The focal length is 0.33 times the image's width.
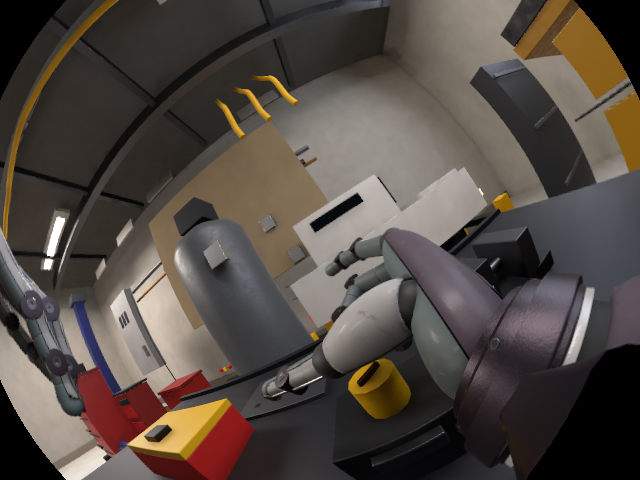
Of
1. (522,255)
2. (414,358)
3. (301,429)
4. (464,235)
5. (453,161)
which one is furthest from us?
(453,161)

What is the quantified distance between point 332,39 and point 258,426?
487.1 centimetres

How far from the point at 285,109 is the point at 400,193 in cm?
277.5

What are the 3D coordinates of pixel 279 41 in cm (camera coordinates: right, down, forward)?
(-60.5, -296.3, 210.6)

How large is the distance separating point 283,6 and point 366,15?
177.5 cm

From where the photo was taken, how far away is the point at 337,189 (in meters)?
3.429

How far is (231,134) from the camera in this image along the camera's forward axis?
371.6 cm

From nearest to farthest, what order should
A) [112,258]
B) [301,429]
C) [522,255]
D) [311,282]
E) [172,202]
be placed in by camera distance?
[522,255]
[301,429]
[311,282]
[172,202]
[112,258]

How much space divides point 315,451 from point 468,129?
4.932m

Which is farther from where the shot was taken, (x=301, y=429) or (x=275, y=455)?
(x=301, y=429)

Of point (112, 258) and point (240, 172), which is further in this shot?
point (112, 258)

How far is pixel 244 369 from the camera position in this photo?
1041mm

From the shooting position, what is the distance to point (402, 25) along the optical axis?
7.824 ft

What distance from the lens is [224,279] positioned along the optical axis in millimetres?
1111

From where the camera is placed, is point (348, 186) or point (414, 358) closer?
point (414, 358)

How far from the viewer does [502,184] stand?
307.5 centimetres

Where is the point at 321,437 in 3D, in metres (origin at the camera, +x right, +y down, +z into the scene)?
(0.002, 0.304, 0.223)

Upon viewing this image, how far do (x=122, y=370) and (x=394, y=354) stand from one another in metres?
8.086

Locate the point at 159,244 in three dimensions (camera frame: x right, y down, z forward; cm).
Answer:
(-253.4, 7.1, 265.2)

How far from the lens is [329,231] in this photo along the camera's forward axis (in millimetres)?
1849

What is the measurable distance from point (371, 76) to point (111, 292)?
29.218 ft

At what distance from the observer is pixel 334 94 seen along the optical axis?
11.692 feet

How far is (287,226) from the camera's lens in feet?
8.079
